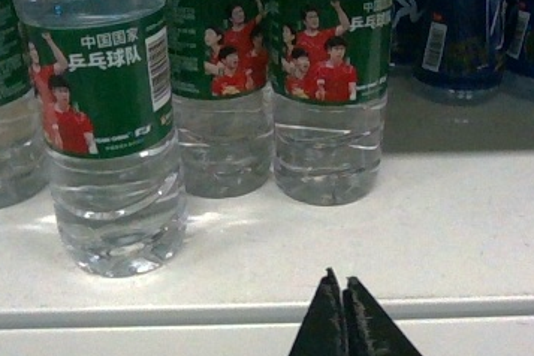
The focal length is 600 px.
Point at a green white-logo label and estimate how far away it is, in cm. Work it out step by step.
Location: (99, 78)
Endpoints: (39, 96), (169, 80)
Apparent size = √((169 - 39)² + (96 - 80)²) = 131 px
Physical size ≈ 5.2 cm
Distance from the camera = focal length × physical size / apparent size = 600 × 5.2 / 131 = 23.8 cm
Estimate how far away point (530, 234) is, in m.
0.308
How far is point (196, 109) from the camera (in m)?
0.310
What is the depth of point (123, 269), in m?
0.279
